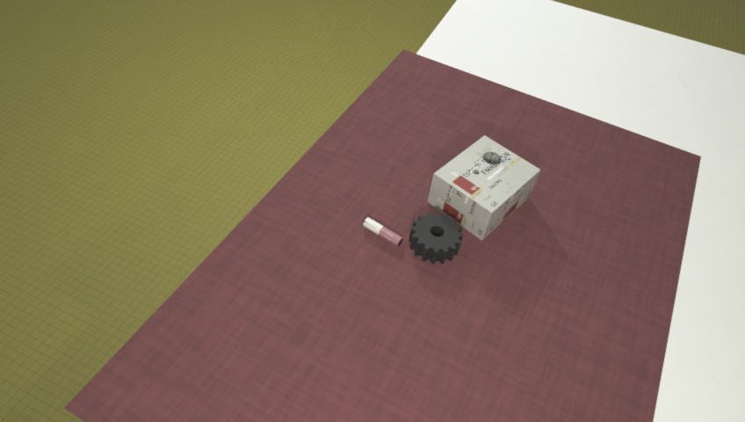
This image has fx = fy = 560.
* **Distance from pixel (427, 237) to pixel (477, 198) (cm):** 7
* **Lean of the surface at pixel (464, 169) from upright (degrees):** 90
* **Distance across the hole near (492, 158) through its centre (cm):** 2
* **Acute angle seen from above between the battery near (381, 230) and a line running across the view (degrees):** 36
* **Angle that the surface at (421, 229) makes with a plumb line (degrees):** 89
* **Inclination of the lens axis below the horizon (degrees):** 48
